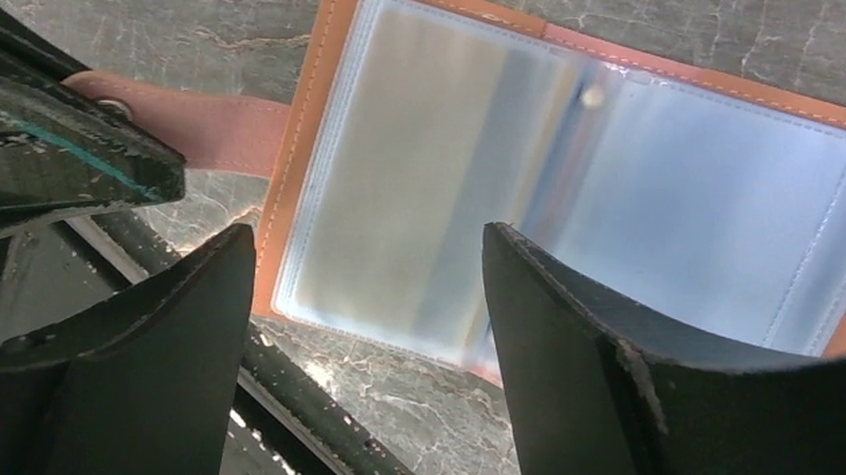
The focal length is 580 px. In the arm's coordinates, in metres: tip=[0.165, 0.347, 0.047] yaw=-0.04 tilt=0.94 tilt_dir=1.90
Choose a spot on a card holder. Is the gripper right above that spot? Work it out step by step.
Card holder: pixel (737, 199)
Spot straight below the gripper: (389, 229)
Gap right in the picture ≈ 0.085 m
Gap up in the picture ≈ 0.010 m
Picture right, in the arm's axes = (cos(yaw), sin(yaw)) = (cos(-0.04), sin(-0.04)) = (0.999, -0.040)
Picture up, in the arm's axes = (-sin(yaw), cos(yaw)) = (0.040, 0.999)
Move = gap right × picture right + gap up × picture up = 0.085 × (0.999, -0.040) + 0.010 × (0.040, 0.999) = (0.085, 0.007) m
New position = tip + move = (0.165, 0.347) + (0.085, 0.007) = (0.250, 0.354) m
Length of the move = √(0.085² + 0.007²) = 0.085 m
Lined up (within 0.02 m)? 0.085 ≥ 0.02, so no
